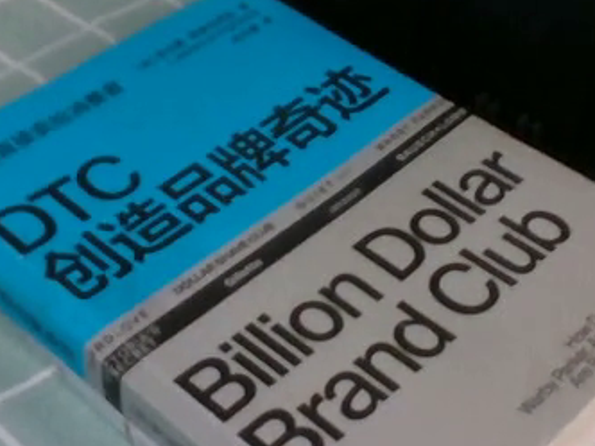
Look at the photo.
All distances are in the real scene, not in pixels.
**Question:** distance pixel <350, 154> and pixel <477, 192>
Tell me briefly.
**Answer:** Around 1.8 inches.

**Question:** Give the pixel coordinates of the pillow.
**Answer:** I don't see a pillow.

**Question:** Where in the image do you see the book, and how far from the camera (in inches)?
**Answer:** <301, 285>, 13.1 inches

**Question:** Measure the straight-line distance from pixel <6, 332> to pixel <488, 38>. Tell me briefly.
**Answer:** About 8.1 inches, straight-line.

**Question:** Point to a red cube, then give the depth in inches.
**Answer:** I can't spot any red cube.

